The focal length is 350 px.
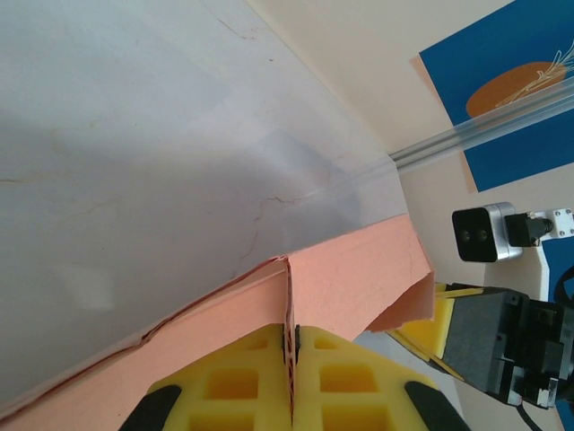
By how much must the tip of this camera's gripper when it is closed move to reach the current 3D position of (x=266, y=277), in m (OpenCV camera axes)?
(-0.010, -0.010, 0.049)

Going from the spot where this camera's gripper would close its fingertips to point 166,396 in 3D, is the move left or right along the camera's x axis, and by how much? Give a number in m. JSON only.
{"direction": "left", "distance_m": 0.022}

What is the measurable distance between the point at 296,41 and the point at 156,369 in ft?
1.465

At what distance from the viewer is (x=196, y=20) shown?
28.5 cm

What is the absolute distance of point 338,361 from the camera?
7.2 cm

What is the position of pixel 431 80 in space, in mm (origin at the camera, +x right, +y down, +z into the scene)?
(239, -223, 580)

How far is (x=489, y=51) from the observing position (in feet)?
1.762

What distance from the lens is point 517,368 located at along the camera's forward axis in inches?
8.34

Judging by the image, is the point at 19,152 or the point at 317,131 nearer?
the point at 19,152

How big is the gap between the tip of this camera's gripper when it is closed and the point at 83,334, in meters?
0.097

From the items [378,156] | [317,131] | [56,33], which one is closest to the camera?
[56,33]

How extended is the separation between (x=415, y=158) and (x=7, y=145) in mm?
745

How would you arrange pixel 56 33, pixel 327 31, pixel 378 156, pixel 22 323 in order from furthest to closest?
pixel 378 156, pixel 327 31, pixel 56 33, pixel 22 323

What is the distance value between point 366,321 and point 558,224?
175 mm

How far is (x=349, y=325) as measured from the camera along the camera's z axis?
0.508 ft

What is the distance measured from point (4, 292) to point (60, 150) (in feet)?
0.215

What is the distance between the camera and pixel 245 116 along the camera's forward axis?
0.300 metres

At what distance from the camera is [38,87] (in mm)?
158

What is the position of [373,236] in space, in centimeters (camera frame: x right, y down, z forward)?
(4.6, 1.1, 18.8)

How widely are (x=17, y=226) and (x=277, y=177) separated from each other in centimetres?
20.5

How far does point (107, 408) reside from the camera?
0.128 meters

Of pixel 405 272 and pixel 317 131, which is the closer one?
pixel 405 272

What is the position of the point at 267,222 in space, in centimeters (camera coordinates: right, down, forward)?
(-1.5, 0.6, 27.6)

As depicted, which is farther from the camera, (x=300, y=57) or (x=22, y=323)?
(x=300, y=57)

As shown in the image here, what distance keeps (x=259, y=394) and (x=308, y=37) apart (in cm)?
48.7

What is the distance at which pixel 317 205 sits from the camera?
36.0 cm

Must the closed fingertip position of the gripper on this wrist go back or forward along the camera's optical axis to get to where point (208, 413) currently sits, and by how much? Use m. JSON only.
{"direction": "back", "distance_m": 0.035}
